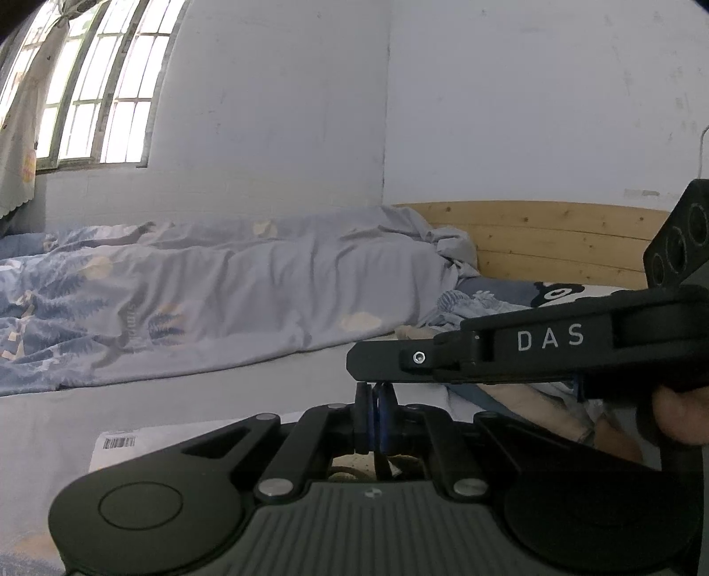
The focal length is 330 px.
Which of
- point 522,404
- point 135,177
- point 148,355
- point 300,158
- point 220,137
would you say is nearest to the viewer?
point 522,404

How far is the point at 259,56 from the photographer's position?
110.3 cm

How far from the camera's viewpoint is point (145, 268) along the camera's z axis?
0.66 metres

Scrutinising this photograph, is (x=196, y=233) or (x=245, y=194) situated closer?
(x=196, y=233)

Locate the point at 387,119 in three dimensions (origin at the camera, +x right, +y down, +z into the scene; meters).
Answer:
(0.086, -1.028, 1.575)

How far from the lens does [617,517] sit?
0.04 metres

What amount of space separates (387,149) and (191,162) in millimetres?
988

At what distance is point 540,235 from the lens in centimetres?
100.2

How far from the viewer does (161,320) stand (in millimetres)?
616

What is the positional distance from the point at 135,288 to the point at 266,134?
3.106 feet

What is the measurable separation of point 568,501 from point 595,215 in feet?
3.57

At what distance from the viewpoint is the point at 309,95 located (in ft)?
4.26

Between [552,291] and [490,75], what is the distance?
99.5 cm

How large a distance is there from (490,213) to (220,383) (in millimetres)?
1076

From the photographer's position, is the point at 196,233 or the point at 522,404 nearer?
the point at 522,404

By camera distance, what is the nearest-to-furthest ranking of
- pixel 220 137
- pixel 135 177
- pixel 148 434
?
pixel 148 434 → pixel 135 177 → pixel 220 137

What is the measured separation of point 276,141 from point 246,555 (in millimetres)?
1506

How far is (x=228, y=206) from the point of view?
47.16 inches

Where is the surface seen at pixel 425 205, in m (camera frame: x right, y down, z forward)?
(0.235, -0.461, 1.391)

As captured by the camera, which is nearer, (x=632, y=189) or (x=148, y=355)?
(x=148, y=355)

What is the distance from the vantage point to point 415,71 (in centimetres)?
137.7

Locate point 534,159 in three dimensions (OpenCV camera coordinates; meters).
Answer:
(0.592, -0.551, 1.012)

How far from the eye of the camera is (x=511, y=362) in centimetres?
8.5
